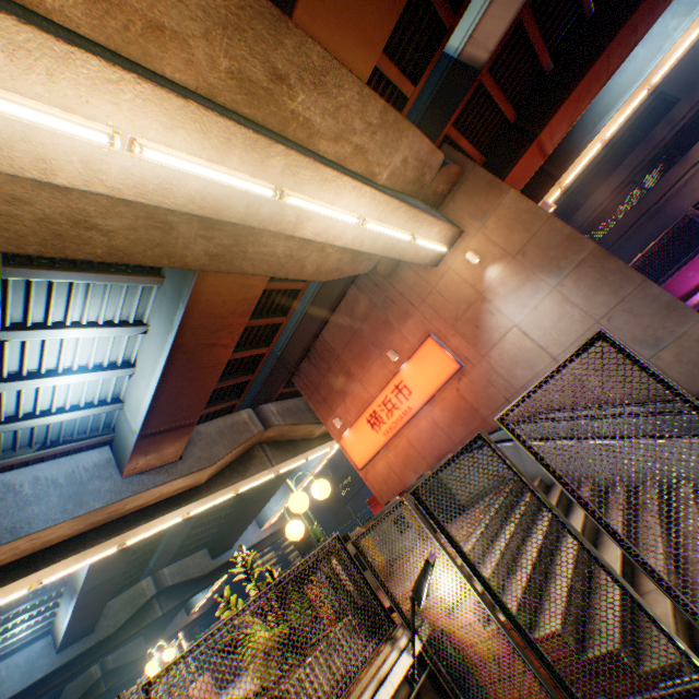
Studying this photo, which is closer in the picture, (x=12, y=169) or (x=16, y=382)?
(x=12, y=169)

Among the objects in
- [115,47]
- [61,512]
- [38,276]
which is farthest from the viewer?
[61,512]

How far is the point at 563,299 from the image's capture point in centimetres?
1029

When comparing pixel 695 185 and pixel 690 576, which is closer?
pixel 690 576

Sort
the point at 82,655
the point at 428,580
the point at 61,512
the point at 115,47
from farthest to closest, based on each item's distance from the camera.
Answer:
the point at 82,655
the point at 61,512
the point at 115,47
the point at 428,580

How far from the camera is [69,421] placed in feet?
37.2

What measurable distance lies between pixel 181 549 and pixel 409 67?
35.6 m

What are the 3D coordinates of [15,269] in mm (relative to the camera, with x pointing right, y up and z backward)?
(-6675, 1606, -6992)

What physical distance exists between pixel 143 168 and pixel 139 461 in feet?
37.0

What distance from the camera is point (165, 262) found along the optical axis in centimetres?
656

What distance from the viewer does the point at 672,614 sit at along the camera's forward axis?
3.30 metres

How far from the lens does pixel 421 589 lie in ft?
12.2

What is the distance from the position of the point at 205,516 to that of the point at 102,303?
23.9 meters

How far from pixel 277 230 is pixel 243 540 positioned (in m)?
36.0

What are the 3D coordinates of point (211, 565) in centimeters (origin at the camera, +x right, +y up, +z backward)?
(-1249, -1950, -3159)

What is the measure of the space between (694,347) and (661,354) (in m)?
0.63

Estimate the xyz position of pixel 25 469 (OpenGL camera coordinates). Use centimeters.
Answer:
(-1043, -385, -1126)

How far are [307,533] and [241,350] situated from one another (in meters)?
32.4

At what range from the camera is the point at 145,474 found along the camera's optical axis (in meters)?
13.0

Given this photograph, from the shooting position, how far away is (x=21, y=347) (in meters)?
8.62

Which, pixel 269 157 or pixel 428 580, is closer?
pixel 428 580

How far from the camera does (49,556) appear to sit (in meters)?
11.1

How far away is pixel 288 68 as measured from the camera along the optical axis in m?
5.45
